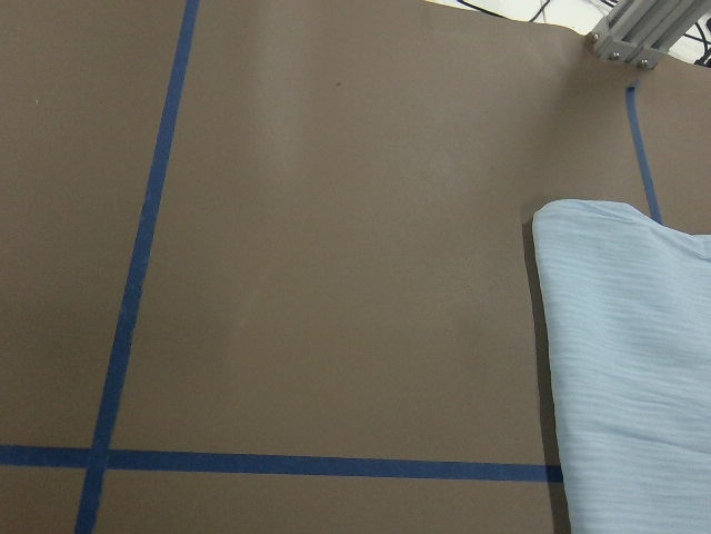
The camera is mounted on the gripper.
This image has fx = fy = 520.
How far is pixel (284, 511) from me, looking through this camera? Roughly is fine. That's 0.28 metres.
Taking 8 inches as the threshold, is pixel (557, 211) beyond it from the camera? yes
